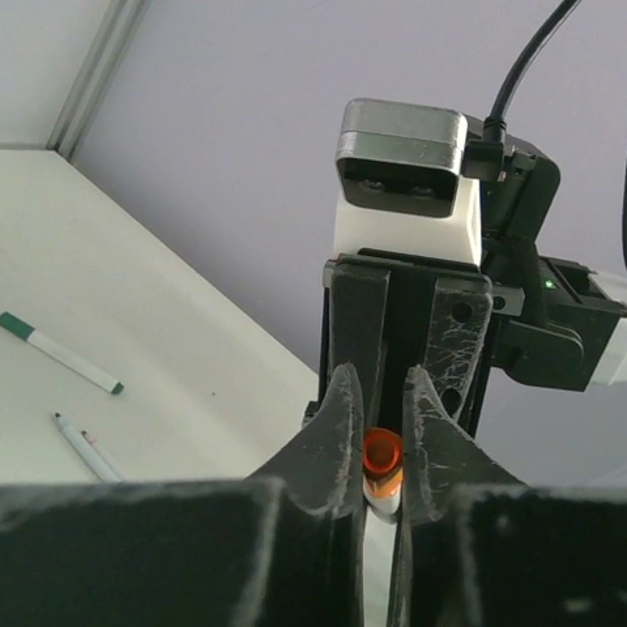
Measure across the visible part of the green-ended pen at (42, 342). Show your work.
True size ≈ 12.2 cm
Edges: (0, 316), (121, 391)
Apparent size = √((121 - 0)² + (391 - 316)²) = 142 px
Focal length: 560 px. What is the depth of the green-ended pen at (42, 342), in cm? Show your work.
Distance = focal length × true size / apparent size = 560 × 12.2 / 142 = 48.1 cm
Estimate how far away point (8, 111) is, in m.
0.706
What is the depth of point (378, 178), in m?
0.192
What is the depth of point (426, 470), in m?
0.081
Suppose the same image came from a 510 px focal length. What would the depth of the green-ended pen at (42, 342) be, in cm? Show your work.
Distance = focal length × true size / apparent size = 510 × 12.2 / 142 = 43.8 cm
